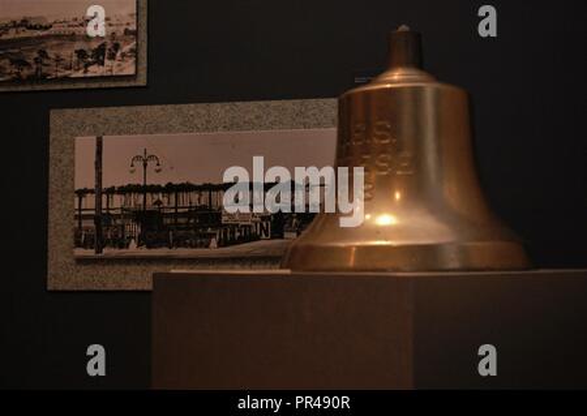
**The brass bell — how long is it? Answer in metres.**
Approximately 0.37 m.

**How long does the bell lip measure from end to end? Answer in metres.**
Approximately 0.36 m.

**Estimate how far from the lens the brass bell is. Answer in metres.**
Approximately 1.69 m.

